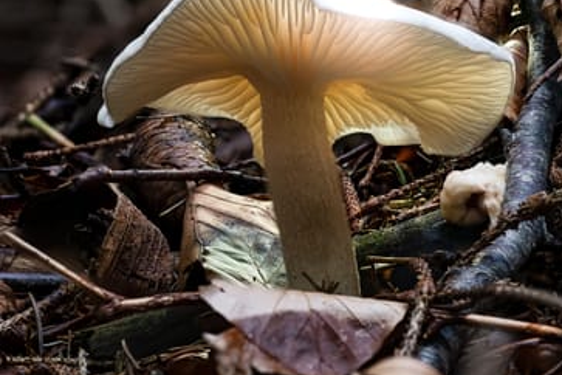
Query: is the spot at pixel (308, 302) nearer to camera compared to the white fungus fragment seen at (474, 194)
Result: Yes
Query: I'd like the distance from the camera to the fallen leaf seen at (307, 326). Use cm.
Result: Depth: 17.9 cm.
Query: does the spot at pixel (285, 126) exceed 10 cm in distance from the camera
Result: Yes
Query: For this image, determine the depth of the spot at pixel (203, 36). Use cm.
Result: About 20.9 cm.
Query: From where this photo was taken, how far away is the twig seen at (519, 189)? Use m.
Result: It's roughly 0.211 m from the lens.
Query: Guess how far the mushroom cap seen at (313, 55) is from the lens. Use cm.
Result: Around 21.2 cm.
